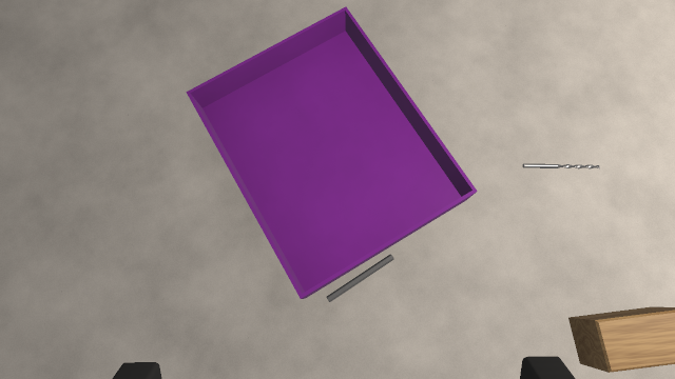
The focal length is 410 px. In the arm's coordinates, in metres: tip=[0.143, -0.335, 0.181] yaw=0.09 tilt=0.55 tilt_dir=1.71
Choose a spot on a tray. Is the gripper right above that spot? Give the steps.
Tray: at (328, 151)
Where the gripper would land: (347, 322)
Gap right in the picture ≈ -0.014 m
Gap up in the picture ≈ 0.137 m
Picture right, in the arm's axes = (cos(yaw), sin(yaw)) = (cos(0.09), sin(0.09)) = (0.996, 0.090)
Picture up, in the arm's axes = (-sin(yaw), cos(yaw)) = (-0.090, 0.996)
Move = gap right × picture right + gap up × picture up = -0.014 × (0.996, 0.090) + 0.137 × (-0.090, 0.996) = (-0.026, 0.135) m
Goal = tip + move = (0.143, -0.335) + (-0.026, 0.135) = (0.117, -0.200) m
Distance to move = √((-0.026)² + 0.135²) = 0.137 m
Lined up (within 0.02 m)? 0.137 ≥ 0.02, so no
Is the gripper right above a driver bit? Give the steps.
Driver bit: at (360, 278)
Where the gripper would land: (347, 322)
Gap right in the picture ≈ 0.010 m
Gap up in the picture ≈ 0.032 m
Picture right, in the arm's axes = (cos(yaw), sin(yaw)) = (cos(0.09), sin(0.09)) = (0.996, 0.090)
Picture up, in the arm's axes = (-sin(yaw), cos(yaw)) = (-0.090, 0.996)
Move = gap right × picture right + gap up × picture up = 0.010 × (0.996, 0.090) + 0.032 × (-0.090, 0.996) = (0.007, 0.033) m
Goal = tip + move = (0.143, -0.335) + (0.007, 0.033) = (0.150, -0.302) m
Distance to move = √(0.007² + 0.033²) = 0.034 m
Lined up (within 0.02 m)? 0.034 ≥ 0.02, so no
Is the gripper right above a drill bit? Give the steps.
Drill bit: at (557, 166)
Where the gripper would land: (347, 322)
Gap right in the picture ≈ 0.171 m
Gap up in the picture ≈ 0.119 m
Picture right, in the arm's axes = (cos(yaw), sin(yaw)) = (cos(0.09), sin(0.09)) = (0.996, 0.090)
Picture up, in the arm's axes = (-sin(yaw), cos(yaw)) = (-0.090, 0.996)
Move = gap right × picture right + gap up × picture up = 0.171 × (0.996, 0.090) + 0.119 × (-0.090, 0.996) = (0.160, 0.134) m
Goal = tip + move = (0.143, -0.335) + (0.160, 0.134) = (0.303, -0.201) m
Distance to move = √(0.160² + 0.134²) = 0.209 m
Lined up (within 0.02 m)? 0.209 ≥ 0.02, so no
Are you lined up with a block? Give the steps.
Block: at (625, 338)
Where the gripper would land: (347, 322)
Gap right in the picture ≈ 0.181 m
Gap up in the picture ≈ -0.009 m
Picture right, in the arm's axes = (cos(yaw), sin(yaw)) = (cos(0.09), sin(0.09)) = (0.996, 0.090)
Picture up, in the arm's axes = (-sin(yaw), cos(yaw)) = (-0.090, 0.996)
Move = gap right × picture right + gap up × picture up = 0.181 × (0.996, 0.090) + (-0.009) × (-0.090, 0.996) = (0.181, 0.007) m
Goal = tip + move = (0.143, -0.335) + (0.181, 0.007) = (0.324, -0.328) m
Distance to move = √(0.181² + 0.007²) = 0.181 m
Lined up (within 0.02 m)? 0.181 ≥ 0.02, so no
